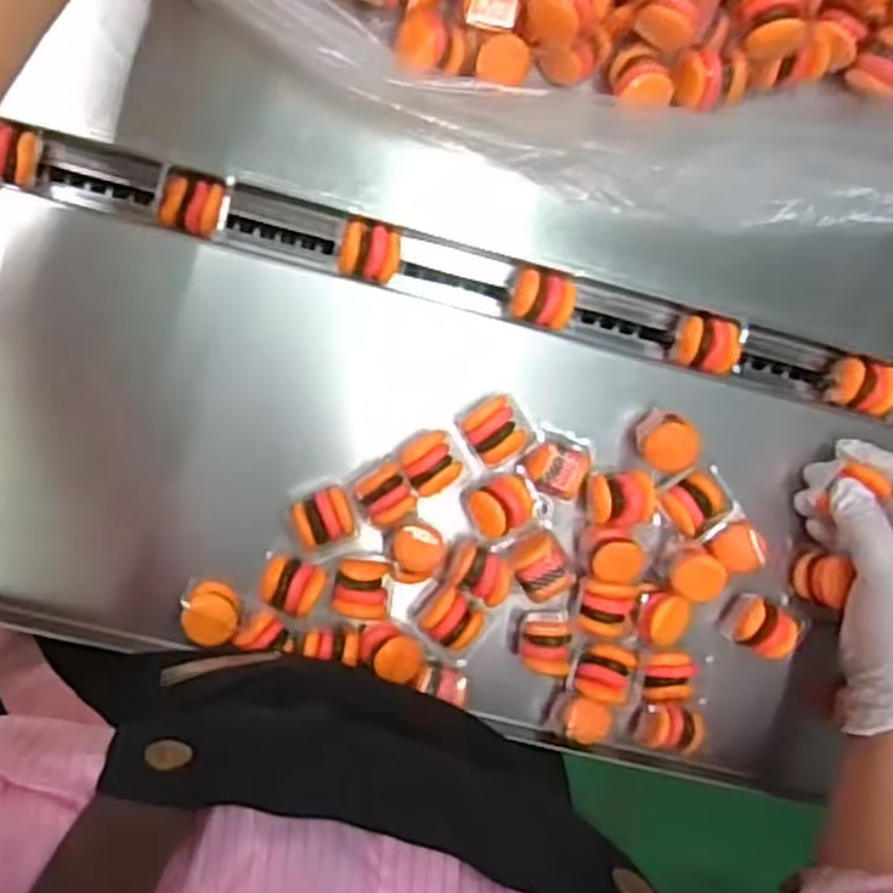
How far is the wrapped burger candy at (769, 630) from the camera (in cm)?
52.3
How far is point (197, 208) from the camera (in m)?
0.486
